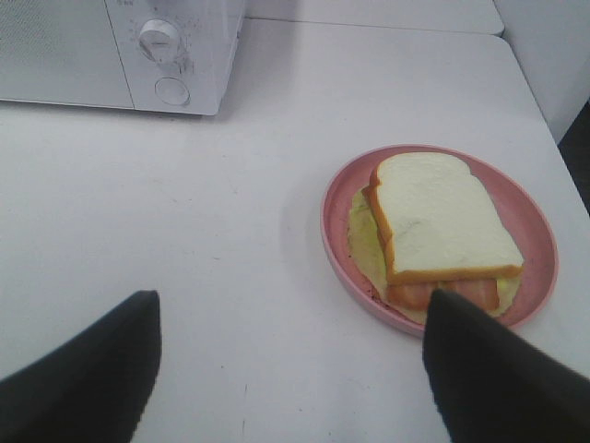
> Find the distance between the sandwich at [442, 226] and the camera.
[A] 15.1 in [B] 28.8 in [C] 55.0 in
[A] 15.1 in
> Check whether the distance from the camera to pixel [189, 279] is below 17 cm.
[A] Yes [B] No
[B] No
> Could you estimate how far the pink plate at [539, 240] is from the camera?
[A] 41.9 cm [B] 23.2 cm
[A] 41.9 cm
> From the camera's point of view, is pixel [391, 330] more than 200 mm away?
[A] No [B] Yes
[B] Yes
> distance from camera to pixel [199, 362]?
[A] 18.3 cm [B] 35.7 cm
[B] 35.7 cm
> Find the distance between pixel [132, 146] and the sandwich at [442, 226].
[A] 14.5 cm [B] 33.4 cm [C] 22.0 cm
[B] 33.4 cm
